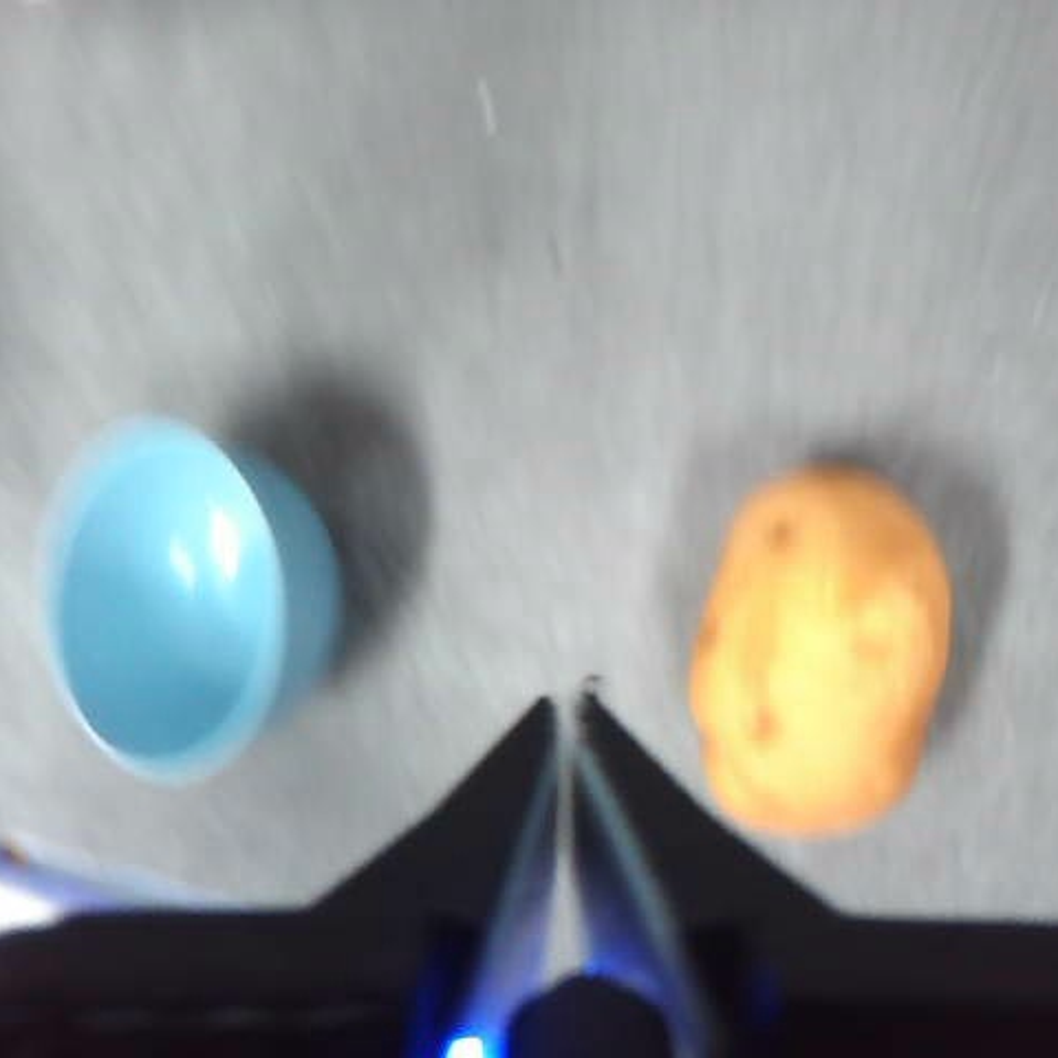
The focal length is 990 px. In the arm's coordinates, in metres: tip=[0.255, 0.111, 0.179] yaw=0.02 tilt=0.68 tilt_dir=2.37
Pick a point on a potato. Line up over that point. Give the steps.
Potato: pixel (821, 649)
Where the gripper would land: (816, 679)
Error right in the picture ≈ 0.001 m
Error up in the picture ≈ 0.007 m
Picture right, in the arm's axes = (cos(yaw), sin(yaw)) = (cos(0.02), sin(0.02)) = (1.000, 0.020)
Picture up, in the arm's axes = (-sin(yaw), cos(yaw)) = (-0.020, 1.000)
Move = error right × picture right + error up × picture up = 0.001 × (1.000, 0.020) + 0.007 × (-0.020, 1.000) = (0.001, 0.007) m
New position = tip + move = (0.255, 0.111) + (0.001, 0.007) = (0.256, 0.118) m
Distance to move = √(0.001² + 0.007²) = 0.007 m
Lined up already (within 0.02 m)? 0.007 < 0.02, so yes
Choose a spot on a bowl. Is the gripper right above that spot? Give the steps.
Bowl: pixel (184, 598)
Where the gripper would land: (816, 679)
Error right in the picture ≈ -0.269 m
Error up in the picture ≈ 0.018 m
Picture right, in the arm's axes = (cos(yaw), sin(yaw)) = (cos(0.02), sin(0.02)) = (1.000, 0.020)
Picture up, in the arm's axes = (-sin(yaw), cos(yaw)) = (-0.020, 1.000)
Move = error right × picture right + error up × picture up = -0.269 × (1.000, 0.020) + 0.018 × (-0.020, 1.000) = (-0.269, 0.013) m
New position = tip + move = (0.255, 0.111) + (-0.269, 0.013) = (-0.014, 0.124) m
Distance to move = √((-0.269)² + 0.013²) = 0.269 m
Lined up (within 0.02 m)? 0.269 ≥ 0.02, so no
